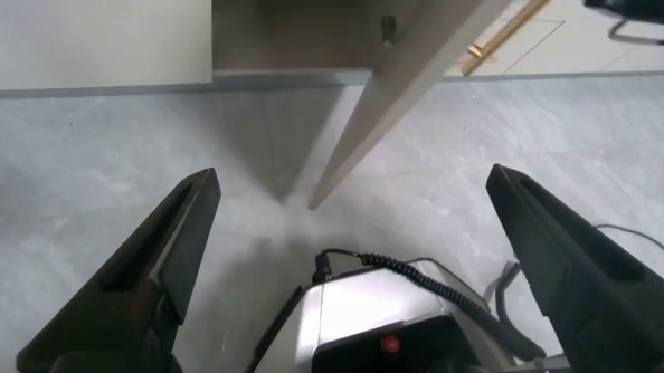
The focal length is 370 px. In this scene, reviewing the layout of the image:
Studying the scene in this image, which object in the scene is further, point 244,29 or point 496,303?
point 496,303

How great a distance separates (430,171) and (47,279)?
0.90 metres

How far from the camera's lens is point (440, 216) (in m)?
0.97

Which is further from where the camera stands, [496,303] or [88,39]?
[496,303]

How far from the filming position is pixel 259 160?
2.874 ft

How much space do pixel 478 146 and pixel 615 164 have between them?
1.821 feet

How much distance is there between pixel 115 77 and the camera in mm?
684

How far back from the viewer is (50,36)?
1.845ft

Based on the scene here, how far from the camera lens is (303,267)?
2.712 feet

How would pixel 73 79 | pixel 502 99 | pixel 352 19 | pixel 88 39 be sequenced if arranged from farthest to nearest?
pixel 502 99
pixel 352 19
pixel 73 79
pixel 88 39

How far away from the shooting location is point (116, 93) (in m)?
0.80

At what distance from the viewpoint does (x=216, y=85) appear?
0.84 metres

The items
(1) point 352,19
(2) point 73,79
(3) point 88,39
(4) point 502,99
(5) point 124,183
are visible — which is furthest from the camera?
(4) point 502,99

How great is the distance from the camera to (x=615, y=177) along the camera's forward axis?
4.004 ft

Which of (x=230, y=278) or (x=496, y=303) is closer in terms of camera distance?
(x=230, y=278)

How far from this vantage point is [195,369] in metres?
0.71

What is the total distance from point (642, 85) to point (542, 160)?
0.67 meters

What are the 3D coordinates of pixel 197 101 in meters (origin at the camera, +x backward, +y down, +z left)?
(-0.862, -0.202, 0.319)

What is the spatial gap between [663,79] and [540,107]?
27.69 inches

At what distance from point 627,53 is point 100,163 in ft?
4.81

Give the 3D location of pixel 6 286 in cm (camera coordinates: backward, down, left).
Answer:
(-64.8, 18.2, 59.3)

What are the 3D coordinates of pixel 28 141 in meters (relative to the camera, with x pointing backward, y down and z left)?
(-0.731, -0.092, 0.618)

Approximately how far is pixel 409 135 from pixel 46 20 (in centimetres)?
80.6
